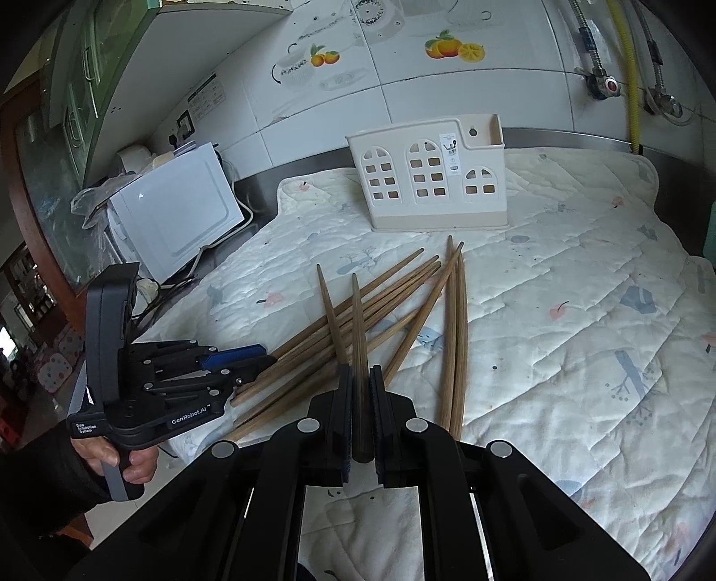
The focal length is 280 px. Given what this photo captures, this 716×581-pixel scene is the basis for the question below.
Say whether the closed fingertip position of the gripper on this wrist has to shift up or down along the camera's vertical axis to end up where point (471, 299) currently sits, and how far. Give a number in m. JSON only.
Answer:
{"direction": "up", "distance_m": 0.041}

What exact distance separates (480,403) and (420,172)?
263 mm

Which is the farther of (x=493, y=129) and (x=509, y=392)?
(x=493, y=129)

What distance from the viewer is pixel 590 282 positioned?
0.188m

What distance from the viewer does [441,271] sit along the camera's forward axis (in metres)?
0.264

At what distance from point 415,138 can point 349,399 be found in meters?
0.292

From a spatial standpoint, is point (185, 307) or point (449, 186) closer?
point (449, 186)

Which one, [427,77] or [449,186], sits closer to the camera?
[449,186]

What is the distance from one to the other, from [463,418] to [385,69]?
1.732 ft

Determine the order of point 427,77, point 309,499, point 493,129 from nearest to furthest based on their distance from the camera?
point 309,499 < point 493,129 < point 427,77

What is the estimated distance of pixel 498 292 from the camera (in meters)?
0.219

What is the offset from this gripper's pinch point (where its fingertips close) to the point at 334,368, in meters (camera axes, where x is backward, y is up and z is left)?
(-0.078, -0.013, 0.018)

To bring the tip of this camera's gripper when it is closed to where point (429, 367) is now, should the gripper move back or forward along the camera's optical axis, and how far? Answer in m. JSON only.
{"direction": "forward", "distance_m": 0.055}

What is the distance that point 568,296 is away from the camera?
0.187m

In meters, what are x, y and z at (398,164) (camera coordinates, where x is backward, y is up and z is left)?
(-0.301, 0.169, -0.050)

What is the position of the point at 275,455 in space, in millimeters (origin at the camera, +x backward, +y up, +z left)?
(-66, -41, 22)

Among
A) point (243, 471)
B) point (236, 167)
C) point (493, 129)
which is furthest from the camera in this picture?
point (236, 167)

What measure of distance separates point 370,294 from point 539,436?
0.196 meters

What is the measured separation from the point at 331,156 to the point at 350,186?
79 millimetres

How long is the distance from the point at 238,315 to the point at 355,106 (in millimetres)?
434

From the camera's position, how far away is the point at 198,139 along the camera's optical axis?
0.637 meters

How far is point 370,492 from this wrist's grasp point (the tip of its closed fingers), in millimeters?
67

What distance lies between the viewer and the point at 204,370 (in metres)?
0.204

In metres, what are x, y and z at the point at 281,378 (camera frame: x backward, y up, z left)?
(-0.214, -0.061, 0.062)

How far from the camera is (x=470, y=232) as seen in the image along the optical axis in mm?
312

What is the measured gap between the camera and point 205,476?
0.055 m

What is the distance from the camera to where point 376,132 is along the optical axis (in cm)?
28.1
